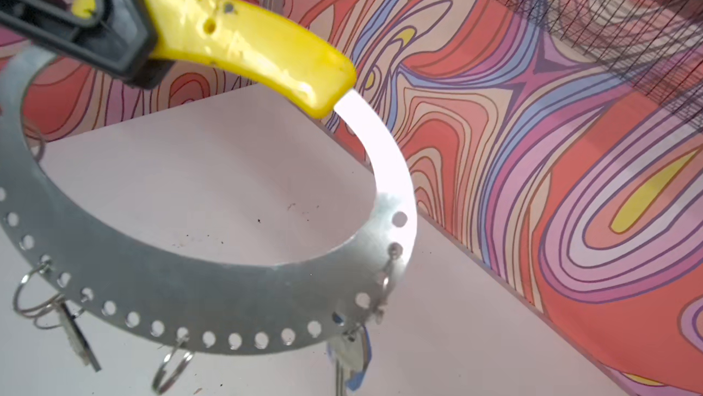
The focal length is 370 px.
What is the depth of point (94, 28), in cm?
9.7
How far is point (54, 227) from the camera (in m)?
0.112
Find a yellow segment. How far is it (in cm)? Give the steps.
Location: (218, 31)
Edge pixels: (149, 11), (352, 87)
Size in the image = √((352 - 149)² + (87 - 11)²) = 217 px
Real size ≈ 6.0 cm
Distance = focal length × real size / size in the image = 370 × 6.0 / 217 = 10.2 cm
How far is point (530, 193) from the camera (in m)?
0.617
